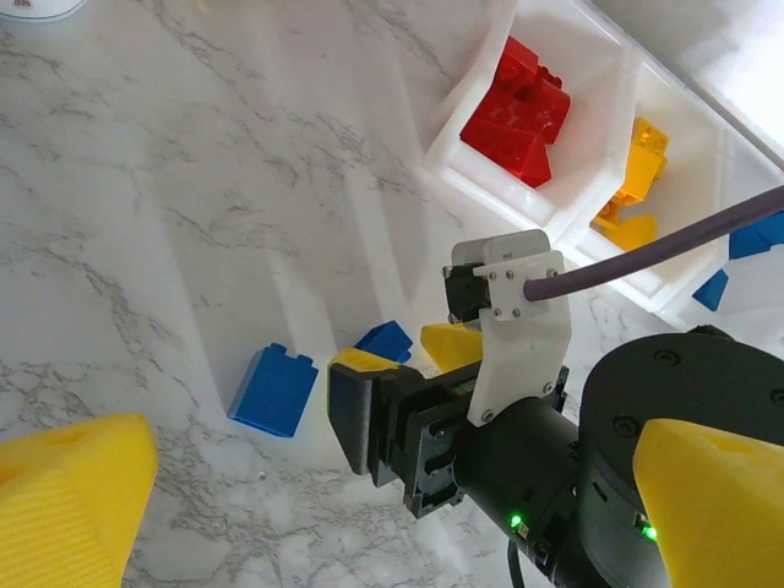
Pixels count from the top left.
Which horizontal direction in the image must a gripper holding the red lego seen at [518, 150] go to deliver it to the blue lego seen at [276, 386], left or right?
left
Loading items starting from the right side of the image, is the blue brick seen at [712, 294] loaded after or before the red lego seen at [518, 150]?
before
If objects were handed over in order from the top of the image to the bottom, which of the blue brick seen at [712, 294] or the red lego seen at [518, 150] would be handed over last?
the blue brick
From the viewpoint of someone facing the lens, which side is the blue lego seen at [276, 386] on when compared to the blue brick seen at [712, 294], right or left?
right
